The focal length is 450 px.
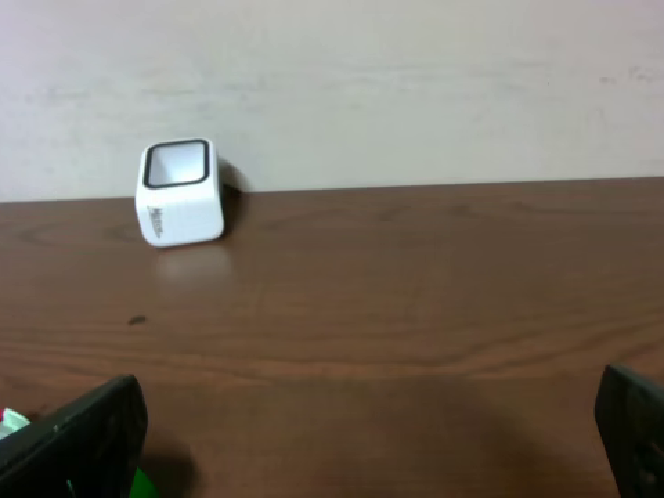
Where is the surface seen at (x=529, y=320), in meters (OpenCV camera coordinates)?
(0.158, 0.057, 0.347)

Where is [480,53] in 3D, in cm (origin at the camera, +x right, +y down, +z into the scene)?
(17.0, -22.4, 49.9)

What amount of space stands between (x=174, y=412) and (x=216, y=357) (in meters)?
0.05

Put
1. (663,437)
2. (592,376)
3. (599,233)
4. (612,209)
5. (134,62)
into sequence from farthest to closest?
(134,62) > (612,209) > (599,233) > (592,376) > (663,437)

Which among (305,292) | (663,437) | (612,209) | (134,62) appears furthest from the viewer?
(134,62)

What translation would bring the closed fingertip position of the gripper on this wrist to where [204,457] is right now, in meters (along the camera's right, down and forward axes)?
(-0.083, 0.091, 0.181)

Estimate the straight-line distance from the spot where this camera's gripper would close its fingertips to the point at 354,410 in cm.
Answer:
21.0

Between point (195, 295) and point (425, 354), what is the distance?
220mm

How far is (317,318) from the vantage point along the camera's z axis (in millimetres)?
377

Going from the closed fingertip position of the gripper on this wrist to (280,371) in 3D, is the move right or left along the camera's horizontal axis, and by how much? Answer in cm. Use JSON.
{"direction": "left", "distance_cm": 4.3}

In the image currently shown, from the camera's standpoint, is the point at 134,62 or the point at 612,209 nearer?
the point at 612,209

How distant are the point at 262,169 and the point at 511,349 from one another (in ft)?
1.32

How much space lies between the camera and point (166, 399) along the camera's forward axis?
319mm

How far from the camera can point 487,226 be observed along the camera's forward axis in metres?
0.48

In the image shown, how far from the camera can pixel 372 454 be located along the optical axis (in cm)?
26.4

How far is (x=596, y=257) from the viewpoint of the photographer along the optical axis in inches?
16.19

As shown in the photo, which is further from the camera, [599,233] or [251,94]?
[251,94]

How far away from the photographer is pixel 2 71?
1.877 feet

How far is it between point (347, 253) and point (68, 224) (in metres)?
0.37

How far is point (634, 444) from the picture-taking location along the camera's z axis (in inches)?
3.15

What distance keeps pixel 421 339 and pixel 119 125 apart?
1.576 feet

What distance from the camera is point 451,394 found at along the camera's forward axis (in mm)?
293

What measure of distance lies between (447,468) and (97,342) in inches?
11.53

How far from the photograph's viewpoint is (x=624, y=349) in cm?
30.9

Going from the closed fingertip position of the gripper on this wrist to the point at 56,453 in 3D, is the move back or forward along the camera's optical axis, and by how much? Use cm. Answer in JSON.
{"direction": "back", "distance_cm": 2.3}

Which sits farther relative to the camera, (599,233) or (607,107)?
(607,107)

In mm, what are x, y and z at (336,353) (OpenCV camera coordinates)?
(4, 79, 339)
